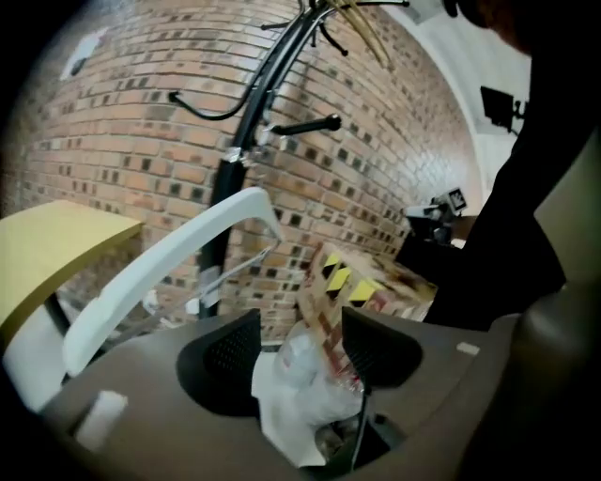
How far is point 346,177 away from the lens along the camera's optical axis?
532 mm

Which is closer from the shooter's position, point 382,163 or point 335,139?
point 335,139

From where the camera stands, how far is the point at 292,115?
38.9 cm

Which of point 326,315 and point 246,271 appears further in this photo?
point 246,271

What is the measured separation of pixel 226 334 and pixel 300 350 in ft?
2.107

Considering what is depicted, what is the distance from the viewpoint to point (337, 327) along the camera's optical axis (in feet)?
1.236

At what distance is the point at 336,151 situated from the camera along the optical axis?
48.1 centimetres

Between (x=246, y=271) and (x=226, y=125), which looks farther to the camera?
(x=246, y=271)

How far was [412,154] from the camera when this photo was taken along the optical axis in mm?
588

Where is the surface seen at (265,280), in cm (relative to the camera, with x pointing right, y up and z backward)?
(-14.9, -17.5, -58.8)

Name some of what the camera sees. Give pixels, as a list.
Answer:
- plastic bag [300,384]

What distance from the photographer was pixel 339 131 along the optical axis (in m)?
0.453

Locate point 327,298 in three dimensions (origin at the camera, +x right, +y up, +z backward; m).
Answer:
(0.093, -0.199, -0.458)

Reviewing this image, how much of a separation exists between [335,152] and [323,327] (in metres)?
0.633

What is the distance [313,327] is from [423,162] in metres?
1.068

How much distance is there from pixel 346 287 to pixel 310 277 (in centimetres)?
21.5

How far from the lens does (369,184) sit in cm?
57.7

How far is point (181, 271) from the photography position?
17.93 inches
